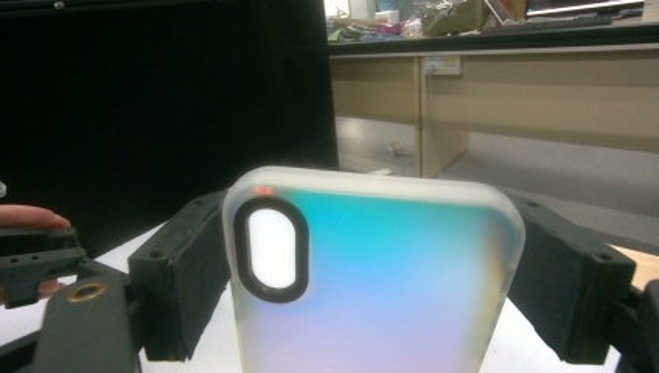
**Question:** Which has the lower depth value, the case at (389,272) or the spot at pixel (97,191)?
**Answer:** The case at (389,272)

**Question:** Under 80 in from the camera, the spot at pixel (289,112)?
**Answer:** Yes

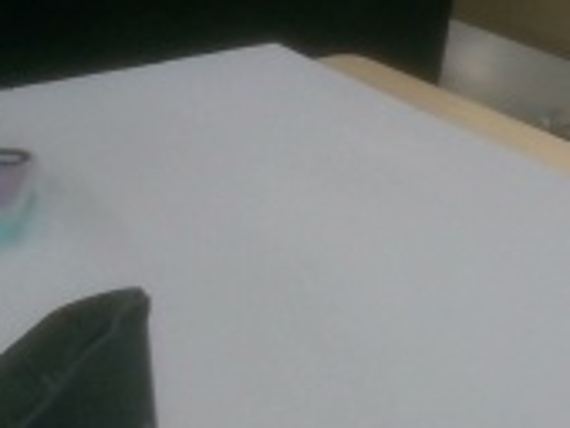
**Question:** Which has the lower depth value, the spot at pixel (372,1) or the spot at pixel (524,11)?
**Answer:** The spot at pixel (372,1)

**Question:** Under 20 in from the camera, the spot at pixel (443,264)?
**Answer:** Yes

